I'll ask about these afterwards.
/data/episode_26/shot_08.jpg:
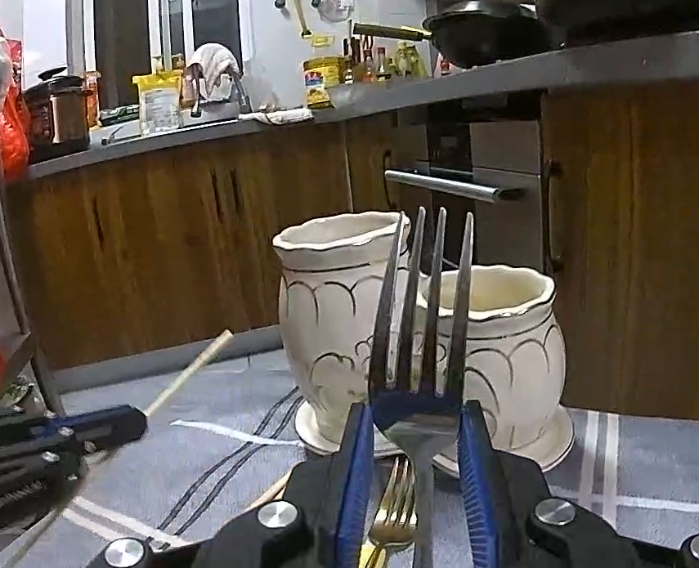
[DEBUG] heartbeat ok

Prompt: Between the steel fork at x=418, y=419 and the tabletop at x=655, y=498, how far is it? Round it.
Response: about 0.21 meters

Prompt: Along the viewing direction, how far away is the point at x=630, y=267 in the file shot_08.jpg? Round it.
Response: about 0.50 meters

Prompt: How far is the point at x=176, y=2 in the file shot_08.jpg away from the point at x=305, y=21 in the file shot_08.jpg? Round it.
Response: about 0.62 meters

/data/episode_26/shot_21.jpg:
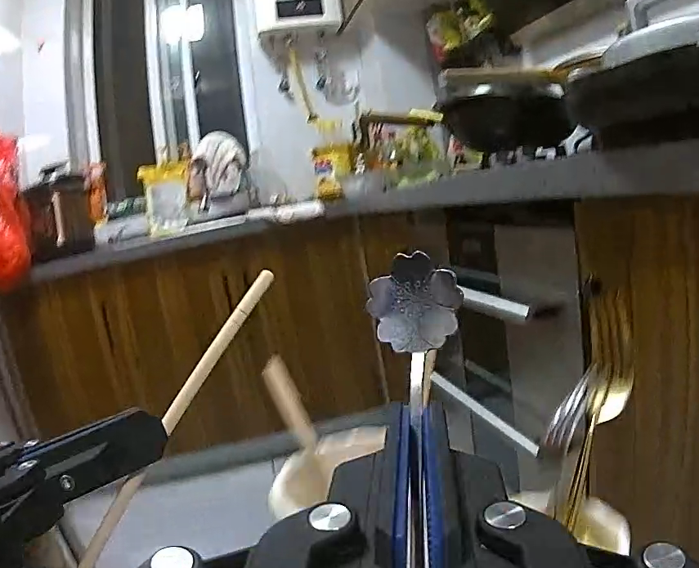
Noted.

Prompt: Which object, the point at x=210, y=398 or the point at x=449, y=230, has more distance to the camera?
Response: the point at x=210, y=398

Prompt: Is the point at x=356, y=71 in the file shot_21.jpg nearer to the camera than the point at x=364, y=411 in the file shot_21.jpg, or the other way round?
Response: the point at x=364, y=411 in the file shot_21.jpg

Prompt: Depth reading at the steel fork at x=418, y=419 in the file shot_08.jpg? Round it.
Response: about 0.12 meters

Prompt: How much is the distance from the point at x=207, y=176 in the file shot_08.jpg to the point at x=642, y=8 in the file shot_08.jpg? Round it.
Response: about 1.37 meters

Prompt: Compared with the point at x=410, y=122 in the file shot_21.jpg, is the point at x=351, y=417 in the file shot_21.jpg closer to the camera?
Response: nope

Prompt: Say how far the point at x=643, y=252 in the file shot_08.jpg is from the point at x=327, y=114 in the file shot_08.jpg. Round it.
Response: about 1.22 meters

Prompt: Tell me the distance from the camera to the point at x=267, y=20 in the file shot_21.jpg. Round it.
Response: about 1.80 meters

